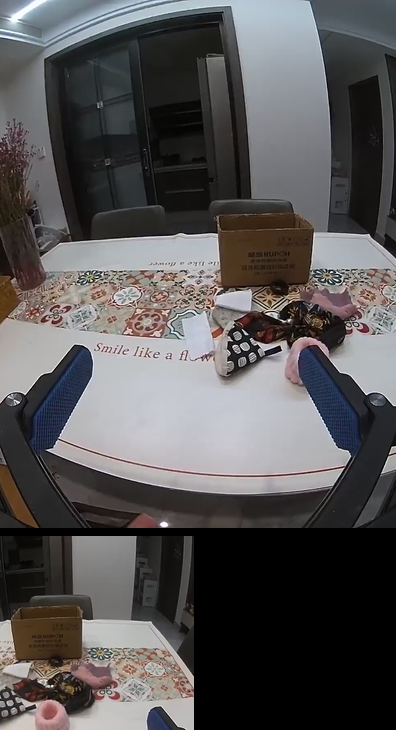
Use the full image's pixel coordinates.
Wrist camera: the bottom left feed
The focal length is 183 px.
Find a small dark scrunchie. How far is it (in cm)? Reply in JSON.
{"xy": [57, 660], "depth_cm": 62.9}
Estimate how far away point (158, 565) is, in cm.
326.7
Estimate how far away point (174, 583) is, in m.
2.69
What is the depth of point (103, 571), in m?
1.56
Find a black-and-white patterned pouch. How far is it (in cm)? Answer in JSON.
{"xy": [9, 703], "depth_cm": 42.4}
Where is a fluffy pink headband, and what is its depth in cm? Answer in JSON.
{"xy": [52, 723], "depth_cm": 35.5}
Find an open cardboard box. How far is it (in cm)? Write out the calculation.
Pixel: (46, 634)
Edge pixels: (12, 635), (82, 631)
Span in pixels = √((82 − 12)² + (635 − 631)²) = 70 px
Actual span ≈ 23.0 cm
Depth = focal length × actual span ÷ span in pixels = 183 × 23.0 ÷ 70 = 60.1 cm
